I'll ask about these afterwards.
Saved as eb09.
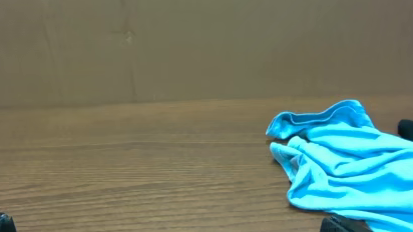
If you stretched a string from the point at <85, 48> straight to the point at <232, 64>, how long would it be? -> 0.272 metres
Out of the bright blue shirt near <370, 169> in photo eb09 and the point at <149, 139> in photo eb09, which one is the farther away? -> the point at <149, 139> in photo eb09
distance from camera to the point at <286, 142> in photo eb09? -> 0.488 metres
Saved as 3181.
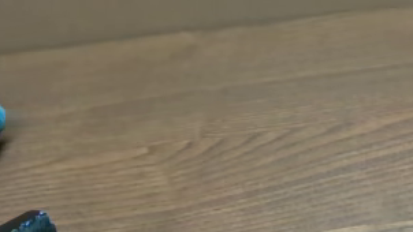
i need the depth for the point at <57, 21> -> 0.619 metres
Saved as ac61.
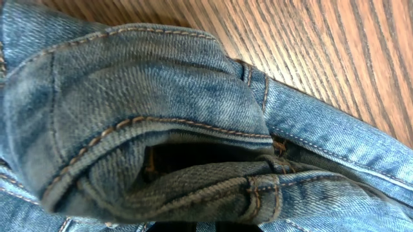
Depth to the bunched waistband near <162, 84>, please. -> 0.066 metres
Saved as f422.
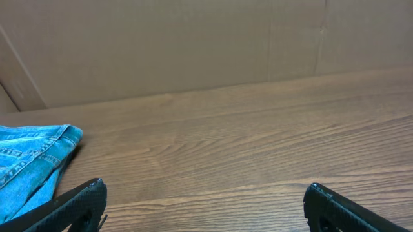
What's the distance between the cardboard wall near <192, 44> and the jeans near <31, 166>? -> 0.423 metres
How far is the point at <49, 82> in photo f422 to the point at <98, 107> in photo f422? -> 0.148 metres
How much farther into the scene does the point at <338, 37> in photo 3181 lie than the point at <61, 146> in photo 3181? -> 0.094 metres
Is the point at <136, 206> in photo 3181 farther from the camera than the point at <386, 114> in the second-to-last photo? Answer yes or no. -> yes
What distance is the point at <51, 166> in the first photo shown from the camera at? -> 0.443 metres
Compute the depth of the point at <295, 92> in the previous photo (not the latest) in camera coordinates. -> 0.093 metres
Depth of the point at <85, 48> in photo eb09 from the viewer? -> 0.580 metres
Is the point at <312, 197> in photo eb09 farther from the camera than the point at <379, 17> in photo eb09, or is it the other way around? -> the point at <379, 17> in photo eb09
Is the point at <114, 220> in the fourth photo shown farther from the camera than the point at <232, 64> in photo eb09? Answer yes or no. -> no
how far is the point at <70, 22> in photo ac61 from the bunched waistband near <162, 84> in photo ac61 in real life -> 0.038 metres
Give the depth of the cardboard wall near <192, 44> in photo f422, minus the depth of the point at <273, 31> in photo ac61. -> 0.465 metres
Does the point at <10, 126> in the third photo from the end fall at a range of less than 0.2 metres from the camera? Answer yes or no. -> no
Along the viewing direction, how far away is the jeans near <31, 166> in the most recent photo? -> 0.307 metres
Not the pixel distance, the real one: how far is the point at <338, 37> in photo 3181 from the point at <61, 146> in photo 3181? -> 0.335 metres
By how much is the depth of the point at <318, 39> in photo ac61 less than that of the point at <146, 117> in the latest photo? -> 0.417 metres
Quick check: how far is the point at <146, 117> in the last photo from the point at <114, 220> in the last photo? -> 0.271 metres
